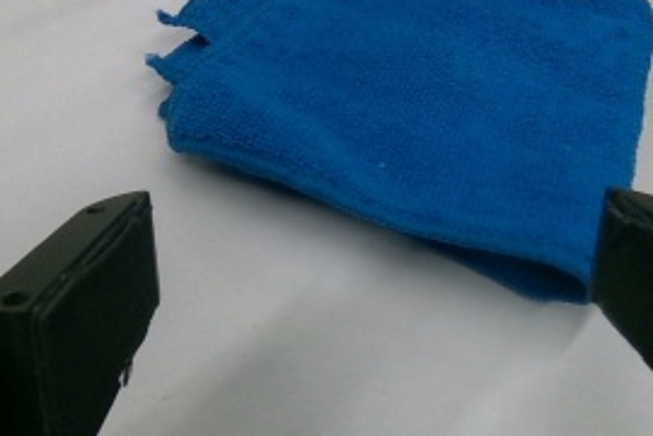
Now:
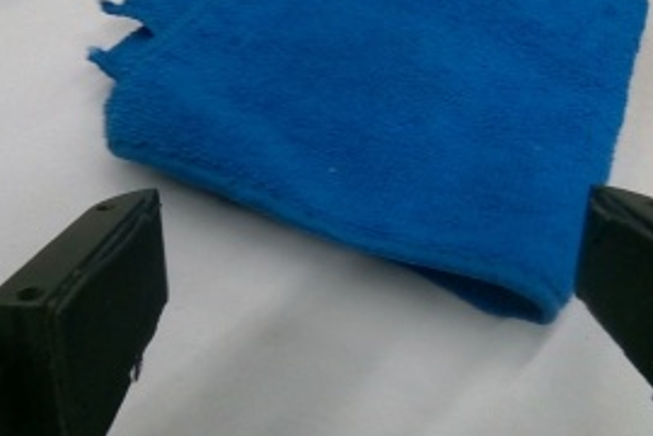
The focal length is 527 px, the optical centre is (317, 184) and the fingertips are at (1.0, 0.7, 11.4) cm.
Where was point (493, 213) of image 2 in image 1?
[534, 203]
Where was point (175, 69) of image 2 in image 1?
[233, 72]
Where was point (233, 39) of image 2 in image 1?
[281, 50]
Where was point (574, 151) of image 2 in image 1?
[602, 151]
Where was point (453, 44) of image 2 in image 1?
[483, 59]
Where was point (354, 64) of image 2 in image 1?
[394, 74]
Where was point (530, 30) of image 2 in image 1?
[552, 48]
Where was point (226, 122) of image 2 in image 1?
[283, 120]
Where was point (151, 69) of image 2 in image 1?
[212, 70]
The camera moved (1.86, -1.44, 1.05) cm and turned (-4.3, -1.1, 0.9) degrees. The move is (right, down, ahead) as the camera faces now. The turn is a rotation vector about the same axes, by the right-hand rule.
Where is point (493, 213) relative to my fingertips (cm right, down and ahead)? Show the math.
Match in image 1: (534, 203)
Lens distortion: small
Corrected for the turn = (534, 203) rotated by (4.3, 1.1, -0.9) degrees = (546, 160)
Disparity in x = 546 - 493 = 53 px
Pixels from centre = 546 - 317 = 229 px
Depth = (focal length × move right - pixels from centre × move ahead) / disparity = (527 × 1.86 - 229 × 1.05) / 53 = (980.22 - 240.45) / 53 = 739.77 / 53 = 14.0 cm
Right of the camera = (x - centre x) × depth / focal length = (493 - 317) × 14.0 / 527 = 4.7 cm
Down from the camera = (y - centre y) × depth / focal length = (213 - 184) × 14.0 / 527 = 0.8 cm
Offset = (right, down, depth) - fingertips = (4.7, 0.8, 14.0) - (1.0, 0.7, 11.4) = (3.7, 0.1, 2.6) cm
Would closing now pinch that exact spot? no
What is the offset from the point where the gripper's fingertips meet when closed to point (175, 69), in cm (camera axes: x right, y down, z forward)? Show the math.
Match in image 1: (233, 72)
Lens distortion: small
Corrected for the turn = (233, 72) rotated by (4.3, 1.1, -0.9) degrees = (240, 32)
Disparity in x = 240 - 175 = 65 px
Pixels from centre = 240 - 317 = -77 px
Depth = (focal length × move right - pixels from centre × move ahead) / disparity = (527 × 1.86 - (-77) × 1.05) / 65 = (980.22 - (-80.85)) / 65 = 1061.07 / 65 = 16.3 cm
Right of the camera = (x - centre x) × depth / focal length = (175 - 317) × 16.3 / 527 = -4.4 cm
Down from the camera = (y - centre y) × depth / focal length = (69 - 184) × 16.3 / 527 = -3.6 cm
Offset = (right, down, depth) - fingertips = (-4.4, -3.6, 16.3) - (1.0, 0.7, 11.4) = (-5.4, -4.3, 4.9) cm
Would closing now pinch that exact spot? no
